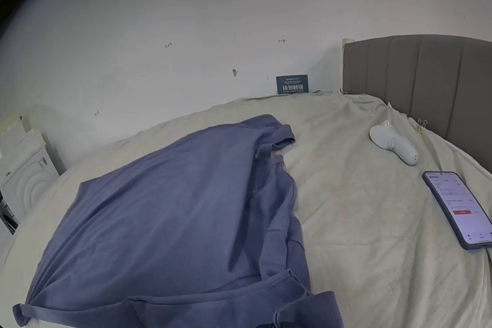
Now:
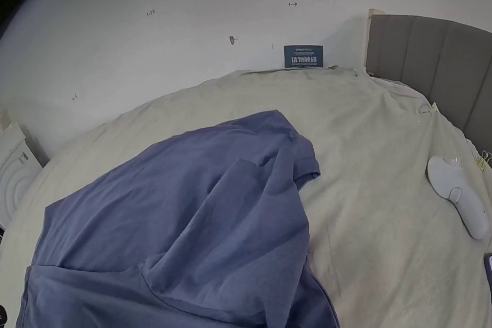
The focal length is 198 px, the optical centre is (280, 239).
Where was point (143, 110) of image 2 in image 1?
[163, 126]
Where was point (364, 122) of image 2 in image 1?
[329, 117]
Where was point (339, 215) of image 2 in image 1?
[306, 155]
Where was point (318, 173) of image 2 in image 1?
[293, 139]
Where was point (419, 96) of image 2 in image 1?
[376, 100]
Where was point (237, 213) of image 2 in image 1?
[245, 152]
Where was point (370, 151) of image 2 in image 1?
[329, 129]
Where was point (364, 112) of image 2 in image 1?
[331, 113]
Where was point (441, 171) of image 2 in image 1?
[378, 132]
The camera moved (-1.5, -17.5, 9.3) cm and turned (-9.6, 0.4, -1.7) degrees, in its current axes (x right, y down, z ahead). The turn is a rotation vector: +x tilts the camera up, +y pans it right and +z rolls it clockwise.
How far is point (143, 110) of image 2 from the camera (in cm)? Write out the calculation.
In image 1: (163, 126)
Lens distortion: too large to triangulate
Estimated depth: about 54.1 cm
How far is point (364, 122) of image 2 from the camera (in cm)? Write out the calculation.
In image 1: (329, 117)
Lens distortion: too large to triangulate
Estimated depth: about 29.6 cm
